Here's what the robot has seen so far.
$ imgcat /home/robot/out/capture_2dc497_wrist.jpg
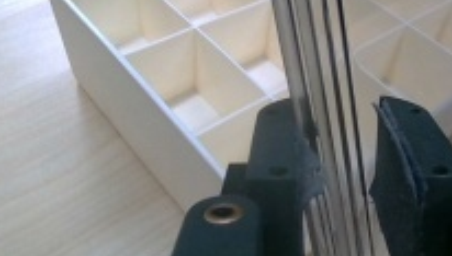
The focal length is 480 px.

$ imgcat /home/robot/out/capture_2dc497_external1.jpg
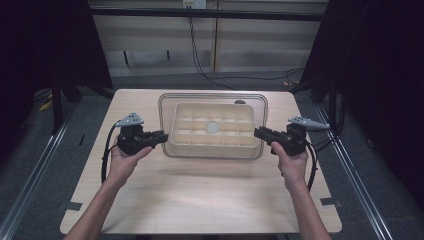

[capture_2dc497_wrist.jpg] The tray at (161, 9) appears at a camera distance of 11.3 in.
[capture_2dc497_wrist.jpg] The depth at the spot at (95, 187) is 10.0 in.
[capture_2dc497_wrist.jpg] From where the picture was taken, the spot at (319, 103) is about 3.3 in away.
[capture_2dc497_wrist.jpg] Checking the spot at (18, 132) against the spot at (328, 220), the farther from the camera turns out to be the spot at (18, 132).
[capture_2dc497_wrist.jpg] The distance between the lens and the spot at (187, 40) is 10.5 in.
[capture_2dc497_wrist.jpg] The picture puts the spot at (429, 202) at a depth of 2.9 in.
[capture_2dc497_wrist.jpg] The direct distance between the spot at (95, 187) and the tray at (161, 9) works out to 4.3 in.
